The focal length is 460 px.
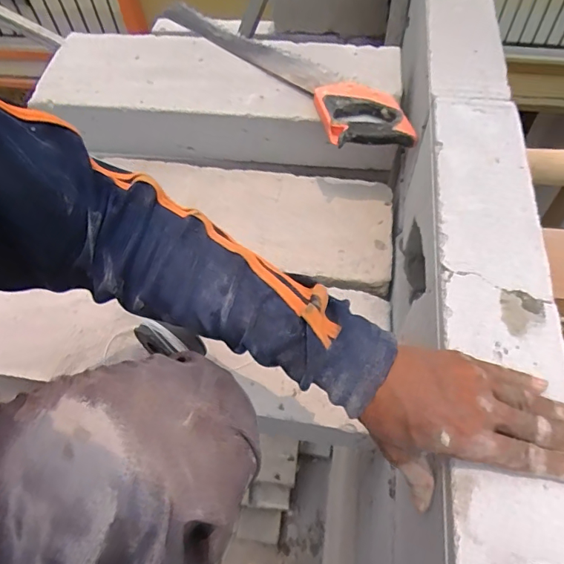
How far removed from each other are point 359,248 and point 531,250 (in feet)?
0.963

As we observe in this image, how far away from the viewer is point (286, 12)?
1.401 metres

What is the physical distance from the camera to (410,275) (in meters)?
0.668

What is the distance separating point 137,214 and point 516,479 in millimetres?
326

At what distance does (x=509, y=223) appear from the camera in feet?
1.496

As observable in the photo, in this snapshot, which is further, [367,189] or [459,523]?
[367,189]

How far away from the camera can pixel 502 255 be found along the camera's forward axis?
431 mm

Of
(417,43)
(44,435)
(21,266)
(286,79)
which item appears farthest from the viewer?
(417,43)

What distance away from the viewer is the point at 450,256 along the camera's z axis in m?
0.438

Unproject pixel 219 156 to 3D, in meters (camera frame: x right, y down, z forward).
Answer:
(-0.110, -0.219, 0.803)

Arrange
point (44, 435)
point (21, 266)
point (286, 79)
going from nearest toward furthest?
point (44, 435), point (21, 266), point (286, 79)

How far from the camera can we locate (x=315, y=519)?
2497mm

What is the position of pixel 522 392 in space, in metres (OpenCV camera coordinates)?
(0.175, 0.081, 0.335)

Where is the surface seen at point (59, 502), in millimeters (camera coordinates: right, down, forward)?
(-131, 130, 270)

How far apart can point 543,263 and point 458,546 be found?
263mm

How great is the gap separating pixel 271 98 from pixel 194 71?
152 millimetres

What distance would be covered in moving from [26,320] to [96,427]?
46.0cm

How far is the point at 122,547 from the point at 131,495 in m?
0.041

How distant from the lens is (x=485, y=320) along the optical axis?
391mm

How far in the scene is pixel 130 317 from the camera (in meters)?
0.638

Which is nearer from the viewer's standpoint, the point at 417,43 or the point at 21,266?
the point at 21,266

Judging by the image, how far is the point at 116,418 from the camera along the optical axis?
0.270 metres
